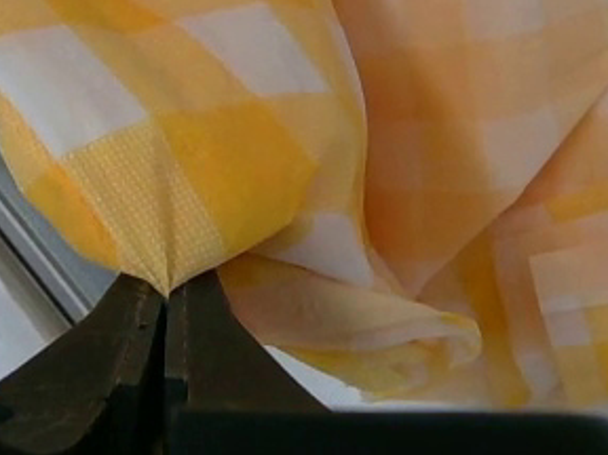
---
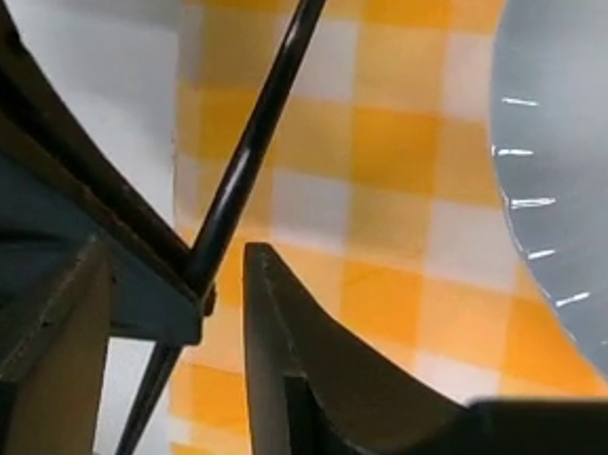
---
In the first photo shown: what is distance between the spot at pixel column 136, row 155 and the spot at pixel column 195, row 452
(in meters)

approximately 0.107 metres

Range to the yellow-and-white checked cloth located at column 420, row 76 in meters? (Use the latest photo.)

approximately 0.237 metres

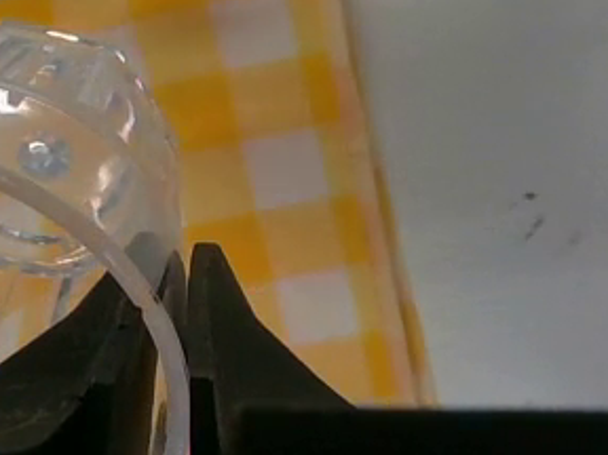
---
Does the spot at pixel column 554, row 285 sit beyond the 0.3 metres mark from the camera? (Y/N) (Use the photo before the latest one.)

N

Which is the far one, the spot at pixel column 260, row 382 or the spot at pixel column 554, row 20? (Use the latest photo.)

the spot at pixel column 554, row 20

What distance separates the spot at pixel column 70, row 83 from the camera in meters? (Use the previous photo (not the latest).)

approximately 0.323 metres

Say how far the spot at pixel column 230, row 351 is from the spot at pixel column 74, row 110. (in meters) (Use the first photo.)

approximately 0.064 metres

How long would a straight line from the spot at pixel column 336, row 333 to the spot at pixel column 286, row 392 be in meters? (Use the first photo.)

approximately 0.088 metres

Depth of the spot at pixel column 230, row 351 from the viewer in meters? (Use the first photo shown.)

approximately 0.094 metres

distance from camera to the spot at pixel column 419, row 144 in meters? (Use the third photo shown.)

approximately 0.302 metres

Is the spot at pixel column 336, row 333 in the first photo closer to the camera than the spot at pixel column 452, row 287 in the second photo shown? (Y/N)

Y

